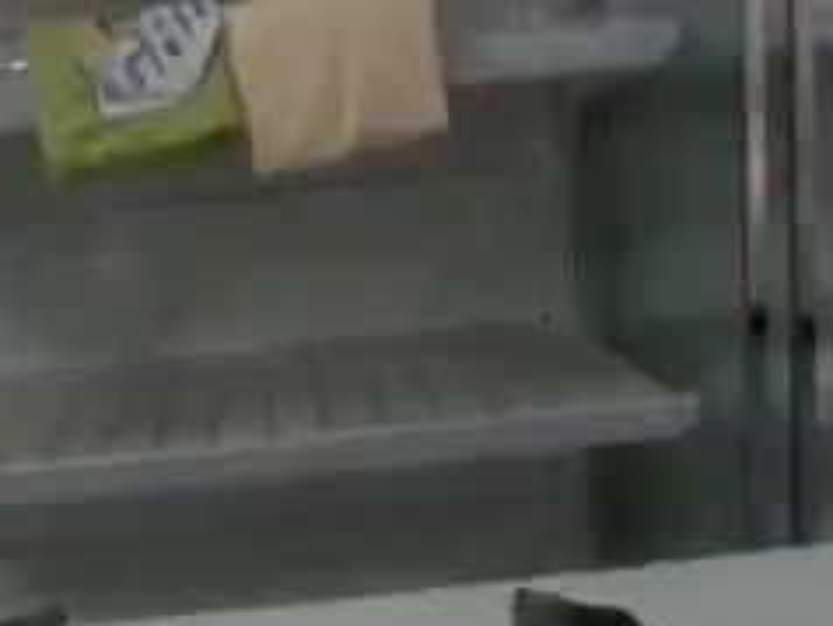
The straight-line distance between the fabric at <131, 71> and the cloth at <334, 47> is 19.1 cm.
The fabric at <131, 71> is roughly 17.9 cm across.
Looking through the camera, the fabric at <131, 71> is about 108.1 cm away.
